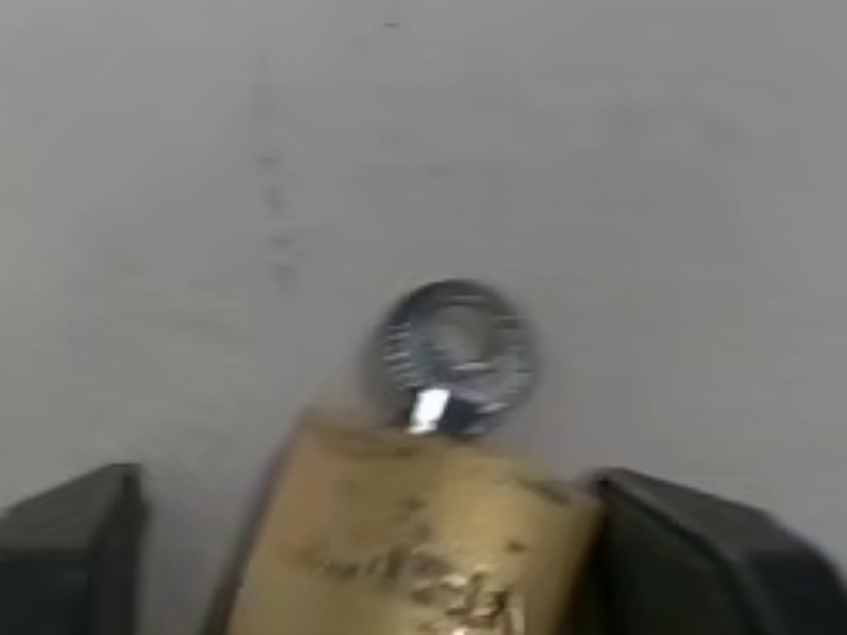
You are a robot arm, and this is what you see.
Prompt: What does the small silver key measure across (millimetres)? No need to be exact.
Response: 14 mm

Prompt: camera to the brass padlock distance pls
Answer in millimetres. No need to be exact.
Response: 90 mm

